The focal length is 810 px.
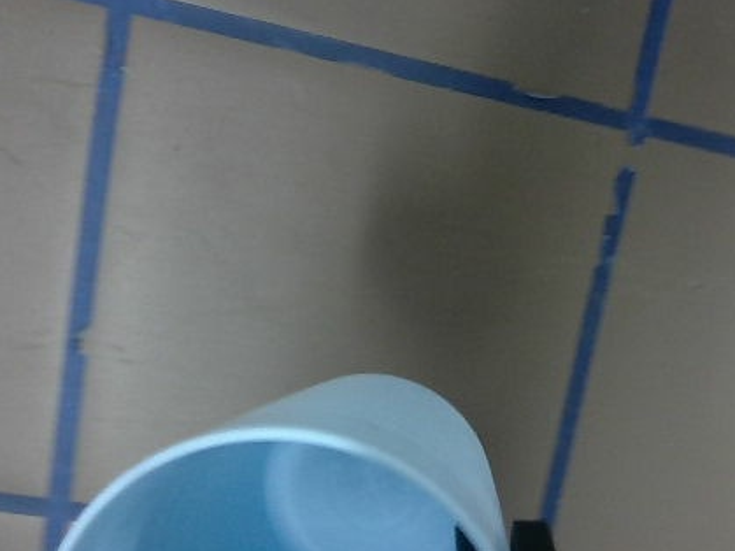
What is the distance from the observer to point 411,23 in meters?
0.372

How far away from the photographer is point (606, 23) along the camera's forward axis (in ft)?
1.243

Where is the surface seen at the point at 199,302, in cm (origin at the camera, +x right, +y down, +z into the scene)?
(-7.8, 1.3, 39.0)

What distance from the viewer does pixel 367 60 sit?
374mm

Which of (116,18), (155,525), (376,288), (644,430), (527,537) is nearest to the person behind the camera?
(527,537)

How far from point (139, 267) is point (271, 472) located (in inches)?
7.58

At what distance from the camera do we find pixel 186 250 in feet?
1.261

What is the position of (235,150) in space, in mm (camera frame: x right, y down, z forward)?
(-59, -57, 377)

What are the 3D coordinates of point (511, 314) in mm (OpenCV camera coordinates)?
(72, 20, 403)

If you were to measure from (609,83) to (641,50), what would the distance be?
0.022 metres

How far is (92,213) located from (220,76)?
0.084 m

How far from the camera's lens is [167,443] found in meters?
0.402

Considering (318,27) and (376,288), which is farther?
(376,288)

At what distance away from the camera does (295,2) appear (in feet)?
1.203

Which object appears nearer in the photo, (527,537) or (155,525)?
(527,537)

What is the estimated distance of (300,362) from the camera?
399 mm

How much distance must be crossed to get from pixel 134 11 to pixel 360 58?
9.9cm

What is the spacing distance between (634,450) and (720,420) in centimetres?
5.0

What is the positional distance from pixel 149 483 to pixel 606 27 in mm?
310

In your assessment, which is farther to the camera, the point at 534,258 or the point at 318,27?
the point at 534,258

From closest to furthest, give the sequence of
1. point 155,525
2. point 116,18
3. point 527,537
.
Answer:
point 527,537 → point 155,525 → point 116,18

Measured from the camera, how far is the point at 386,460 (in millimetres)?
138

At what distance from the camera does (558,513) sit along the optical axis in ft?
1.399
